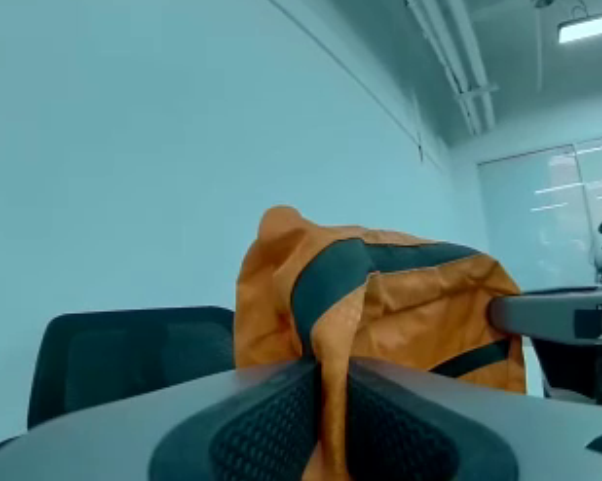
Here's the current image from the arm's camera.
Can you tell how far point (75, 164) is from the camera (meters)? Approximately 0.428 m.
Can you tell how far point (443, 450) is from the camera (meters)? Approximately 0.058 m.
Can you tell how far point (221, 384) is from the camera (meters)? Approximately 0.087 m.
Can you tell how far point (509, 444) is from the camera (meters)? Approximately 0.050 m.
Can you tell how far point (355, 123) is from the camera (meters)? Approximately 1.276 m.
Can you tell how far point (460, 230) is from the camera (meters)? Approximately 2.877 m.
